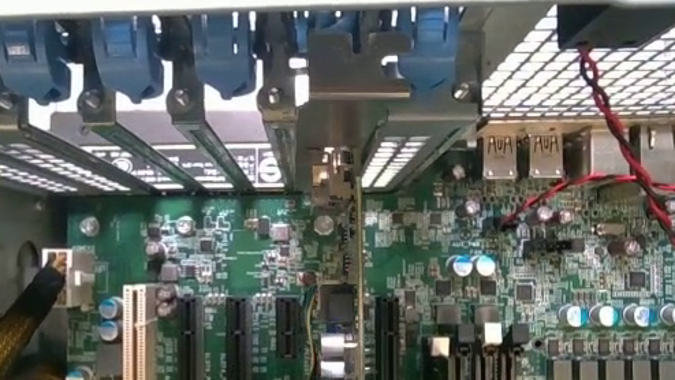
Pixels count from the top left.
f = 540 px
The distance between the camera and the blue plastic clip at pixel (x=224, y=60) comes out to 11 centimeters.
